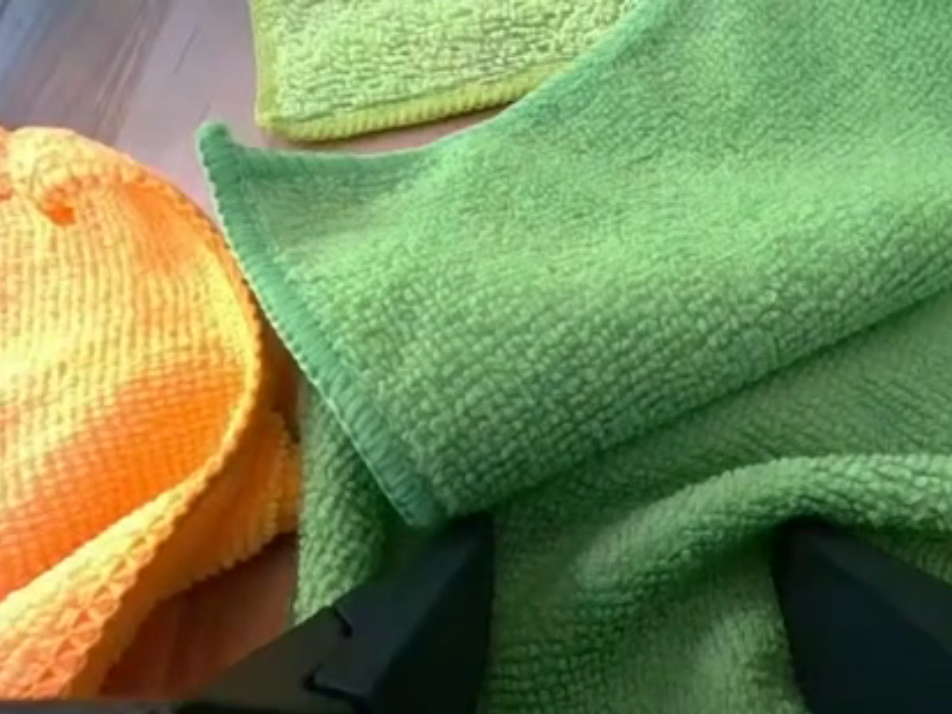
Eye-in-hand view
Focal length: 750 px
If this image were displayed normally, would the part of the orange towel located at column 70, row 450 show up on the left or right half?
left

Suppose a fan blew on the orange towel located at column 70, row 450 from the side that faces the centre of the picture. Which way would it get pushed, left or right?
left

